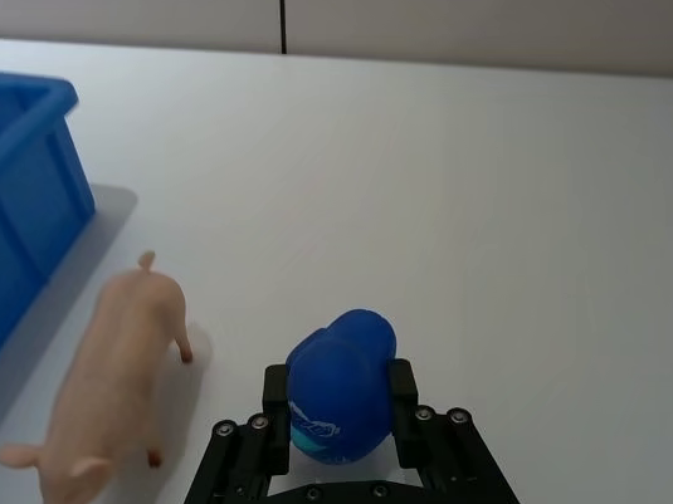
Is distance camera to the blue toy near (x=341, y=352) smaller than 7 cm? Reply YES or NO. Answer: NO
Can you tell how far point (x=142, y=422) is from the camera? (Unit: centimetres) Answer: 15.6 cm
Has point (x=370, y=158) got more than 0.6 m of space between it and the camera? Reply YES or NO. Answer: NO
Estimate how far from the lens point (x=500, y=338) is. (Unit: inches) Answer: 8.8 in
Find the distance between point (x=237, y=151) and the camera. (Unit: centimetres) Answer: 32.2 cm
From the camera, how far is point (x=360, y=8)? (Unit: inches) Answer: 16.2 in
